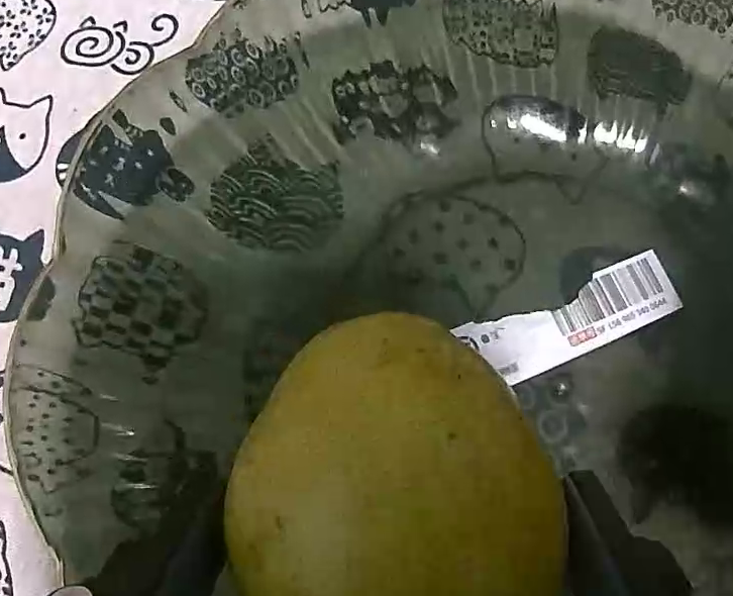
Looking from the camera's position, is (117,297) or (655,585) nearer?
(655,585)

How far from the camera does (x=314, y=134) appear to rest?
0.185 metres

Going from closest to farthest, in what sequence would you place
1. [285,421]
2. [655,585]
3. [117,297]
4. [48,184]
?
[655,585], [285,421], [117,297], [48,184]

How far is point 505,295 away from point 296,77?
9.4 centimetres

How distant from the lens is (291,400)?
101 millimetres

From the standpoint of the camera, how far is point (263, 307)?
0.552 feet

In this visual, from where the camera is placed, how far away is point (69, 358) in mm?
128

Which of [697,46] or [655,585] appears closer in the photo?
[655,585]

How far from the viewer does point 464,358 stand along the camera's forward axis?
106mm

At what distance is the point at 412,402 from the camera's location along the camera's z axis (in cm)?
9.4

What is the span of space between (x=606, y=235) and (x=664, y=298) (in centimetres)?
2.6

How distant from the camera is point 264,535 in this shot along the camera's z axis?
8.8 centimetres

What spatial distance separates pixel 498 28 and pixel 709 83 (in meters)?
0.075

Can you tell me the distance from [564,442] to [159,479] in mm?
104

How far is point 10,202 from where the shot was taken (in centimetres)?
17.5

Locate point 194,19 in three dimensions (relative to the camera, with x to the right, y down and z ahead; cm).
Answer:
(-6.1, -9.7, 19.6)

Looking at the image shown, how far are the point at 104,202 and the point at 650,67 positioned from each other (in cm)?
17.9

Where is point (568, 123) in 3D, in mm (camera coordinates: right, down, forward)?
(65, -57, 189)

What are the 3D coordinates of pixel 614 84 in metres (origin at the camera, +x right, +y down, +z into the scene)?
(0.084, -0.074, 0.192)

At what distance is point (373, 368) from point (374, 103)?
0.115 metres

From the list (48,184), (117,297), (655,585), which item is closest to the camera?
(655,585)

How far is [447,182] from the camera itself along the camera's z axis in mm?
182

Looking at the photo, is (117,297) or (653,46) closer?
(117,297)
